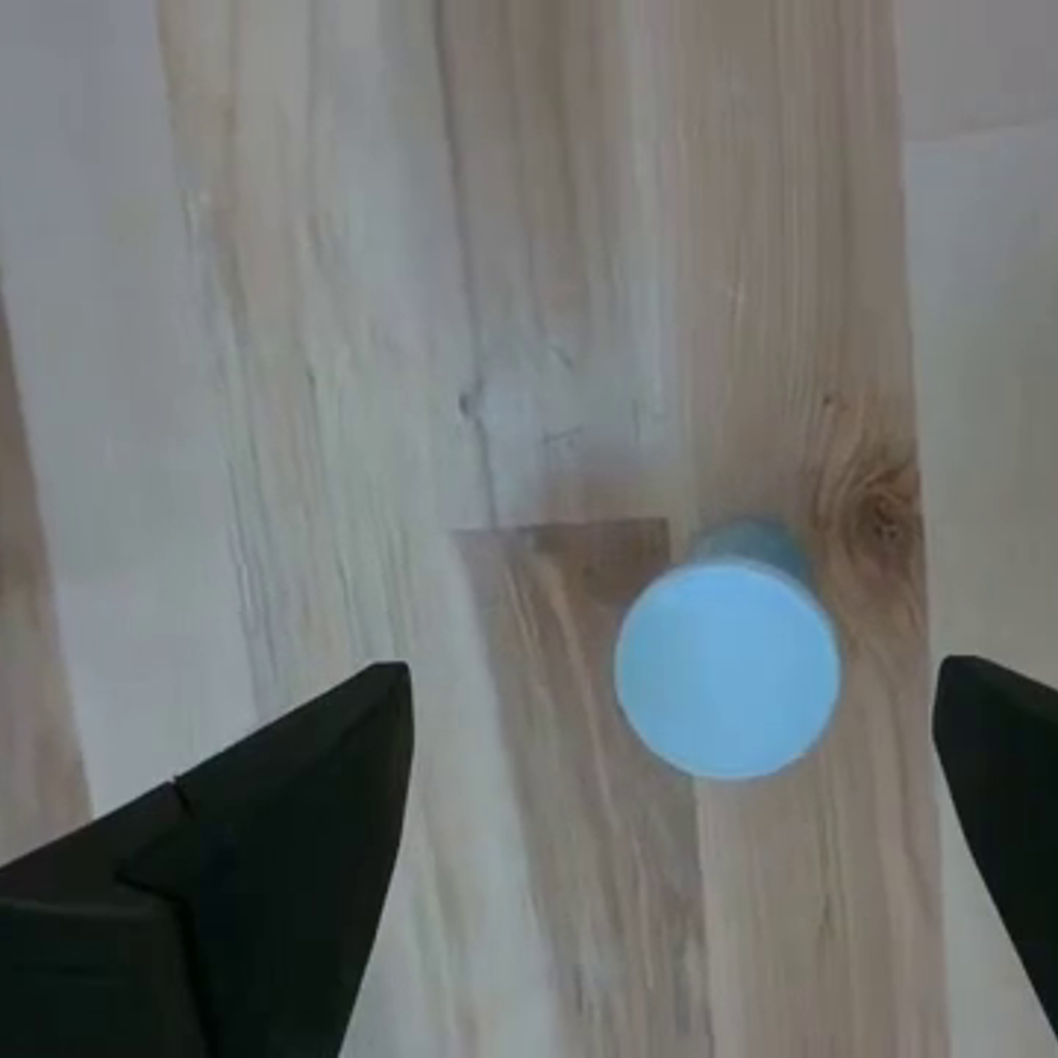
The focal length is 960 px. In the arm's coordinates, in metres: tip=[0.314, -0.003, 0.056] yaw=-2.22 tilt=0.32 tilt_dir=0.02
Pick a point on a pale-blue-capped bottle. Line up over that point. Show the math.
Pale-blue-capped bottle: pixel (730, 668)
Spot straight below the gripper: (675, 700)
Gap right in the image ≈ 0.007 m
Gap up in the image ≈ 0.004 m
Image right, in the arm's axes = (cos(yaw), sin(yaw)) = (cos(-2.22), sin(-2.22)) = (-0.605, -0.797)
Image up, in the arm's axes = (-sin(yaw), cos(yaw)) = (0.797, -0.605)
Move = gap right * image right + gap up * image up = 0.007 * (-0.605, -0.797) + 0.004 * (0.797, -0.605) = (-0.001, -0.008) m
Target = tip + move = (0.314, -0.003) + (-0.001, -0.008) = (0.313, -0.011) m
Length of the move = sqrt((-0.001)^2 + (-0.008)^2) = 0.008 m
Lined up before the move (within 0.02 m)? 0.008 < 0.02, so yes
